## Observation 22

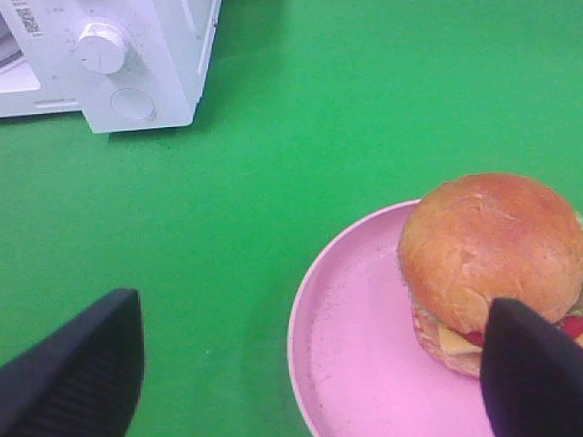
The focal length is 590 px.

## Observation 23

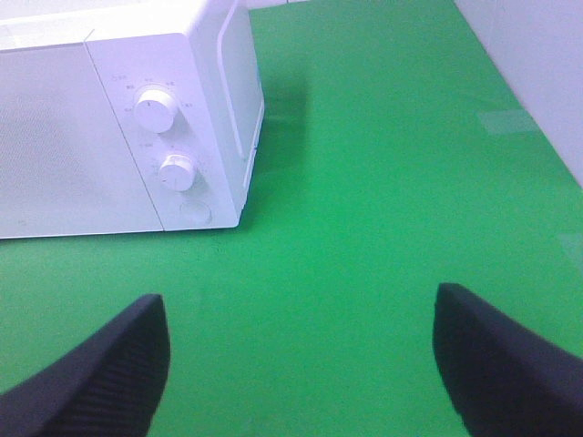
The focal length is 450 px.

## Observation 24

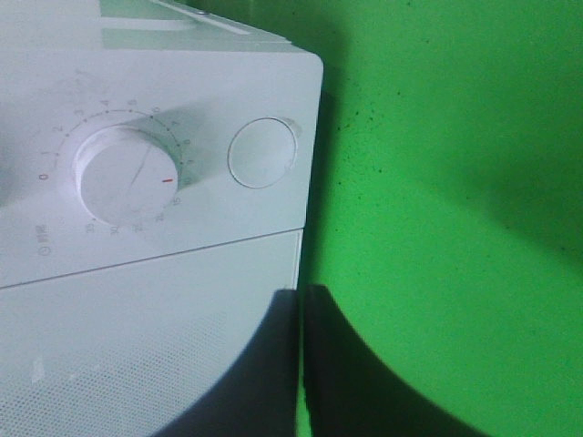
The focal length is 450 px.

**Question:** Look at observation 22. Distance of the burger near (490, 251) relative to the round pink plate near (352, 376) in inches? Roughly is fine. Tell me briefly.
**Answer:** About 5 inches, straight-line.

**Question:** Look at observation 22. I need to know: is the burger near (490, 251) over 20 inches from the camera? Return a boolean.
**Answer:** False

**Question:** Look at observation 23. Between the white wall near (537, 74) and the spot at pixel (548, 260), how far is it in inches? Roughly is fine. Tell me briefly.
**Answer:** Around 12 inches, point to point.

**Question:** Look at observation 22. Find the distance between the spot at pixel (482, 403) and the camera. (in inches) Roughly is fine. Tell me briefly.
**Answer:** It's roughly 13 inches from the lens.

